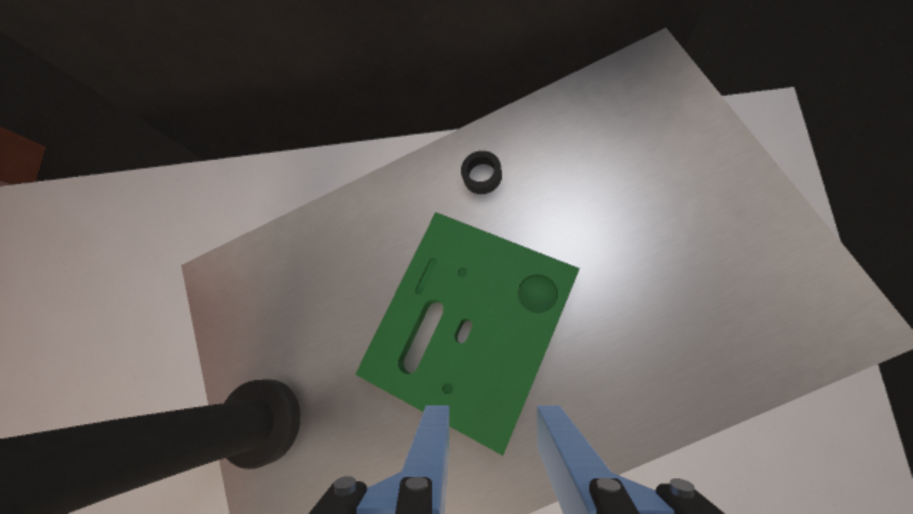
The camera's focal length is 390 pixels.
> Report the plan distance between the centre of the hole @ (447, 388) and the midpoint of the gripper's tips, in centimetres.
About 6.9 cm.
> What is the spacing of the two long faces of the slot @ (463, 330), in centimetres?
About 1.3 cm.
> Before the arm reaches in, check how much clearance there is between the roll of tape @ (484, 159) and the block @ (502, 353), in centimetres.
About 4.4 cm.
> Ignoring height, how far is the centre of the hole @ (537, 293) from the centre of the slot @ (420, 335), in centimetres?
About 13.0 cm.
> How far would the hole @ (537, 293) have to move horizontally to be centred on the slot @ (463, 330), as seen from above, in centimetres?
About 8.6 cm.
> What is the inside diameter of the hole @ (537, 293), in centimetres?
About 4.0 cm.
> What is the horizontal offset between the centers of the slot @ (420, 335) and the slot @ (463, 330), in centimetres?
About 4.6 cm.
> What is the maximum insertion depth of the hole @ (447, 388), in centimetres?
About 0.5 cm.
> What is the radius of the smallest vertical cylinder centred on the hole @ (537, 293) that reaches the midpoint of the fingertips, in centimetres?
About 9.5 cm.
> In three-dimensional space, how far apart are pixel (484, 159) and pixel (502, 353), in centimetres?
About 22.4 cm.
